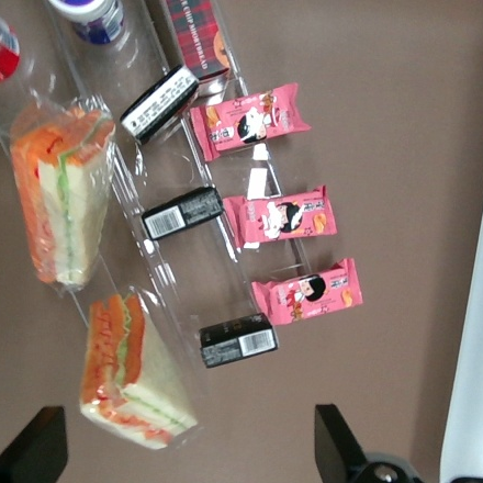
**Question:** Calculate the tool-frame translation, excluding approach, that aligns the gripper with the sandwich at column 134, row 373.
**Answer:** Left by 51 mm, down by 40 mm

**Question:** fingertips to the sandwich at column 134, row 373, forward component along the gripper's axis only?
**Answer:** 133 mm

